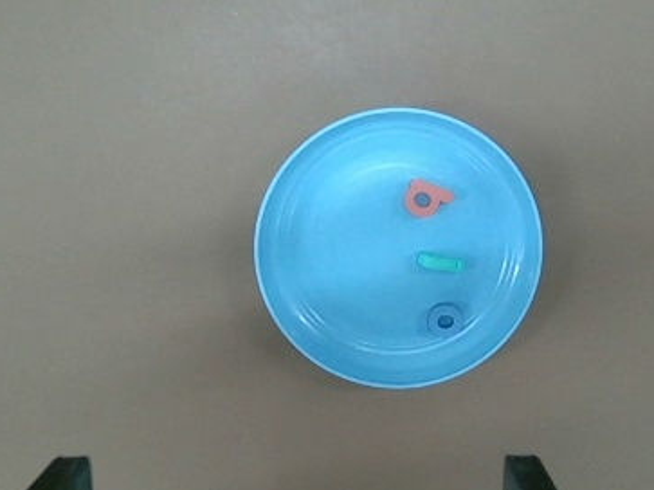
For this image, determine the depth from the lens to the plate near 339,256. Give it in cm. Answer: 50.2 cm.
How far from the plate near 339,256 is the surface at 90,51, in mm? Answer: 227 mm.
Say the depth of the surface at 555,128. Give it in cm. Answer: 48.3 cm.
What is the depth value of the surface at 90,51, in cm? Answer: 48.5 cm.
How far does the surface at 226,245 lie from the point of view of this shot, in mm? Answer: 511 mm.
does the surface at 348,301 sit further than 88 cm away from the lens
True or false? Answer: False.
